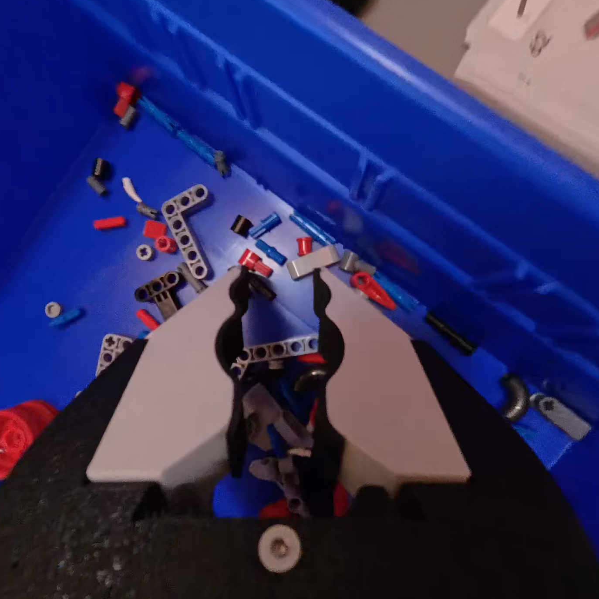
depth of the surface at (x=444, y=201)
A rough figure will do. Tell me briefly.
0.09 metres from the camera.
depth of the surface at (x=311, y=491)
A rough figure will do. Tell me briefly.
0.16 metres from the camera.
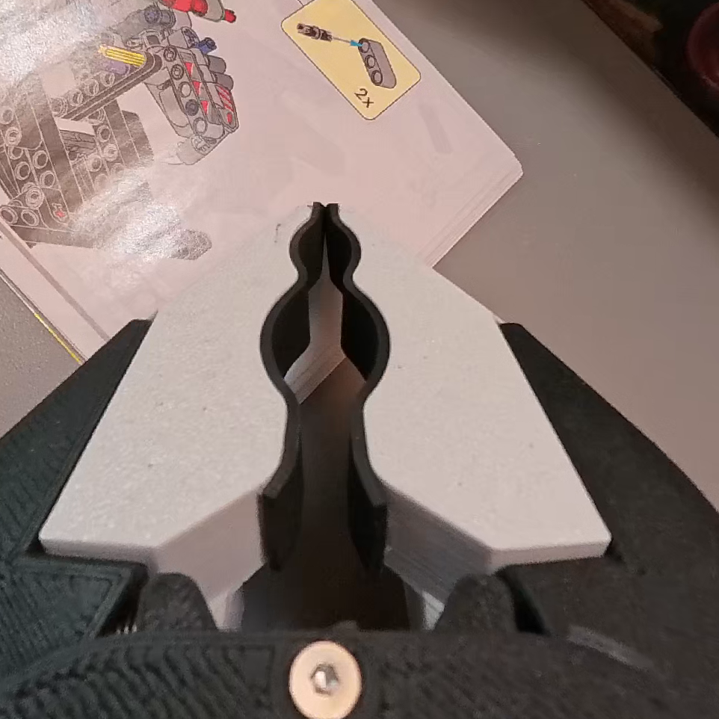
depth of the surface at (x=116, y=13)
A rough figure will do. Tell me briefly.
0.14 metres from the camera.
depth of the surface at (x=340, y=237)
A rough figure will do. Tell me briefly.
0.12 metres from the camera.
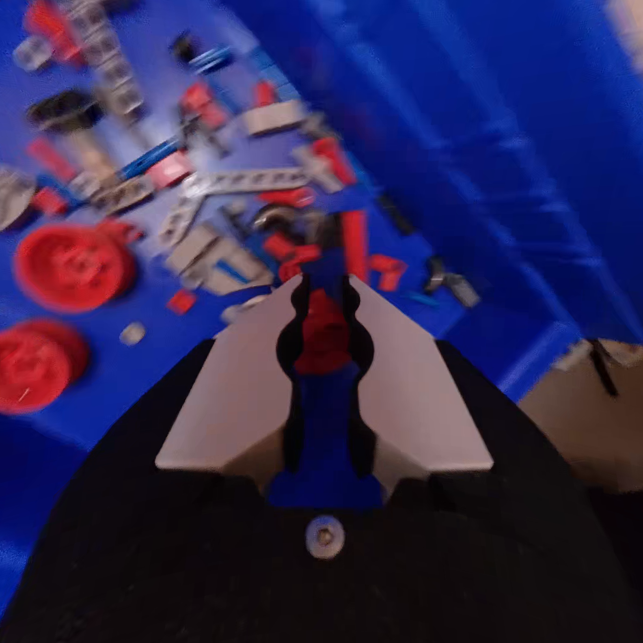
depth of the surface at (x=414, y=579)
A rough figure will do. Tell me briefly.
0.05 metres from the camera.
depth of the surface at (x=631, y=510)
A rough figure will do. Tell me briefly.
0.24 metres from the camera.
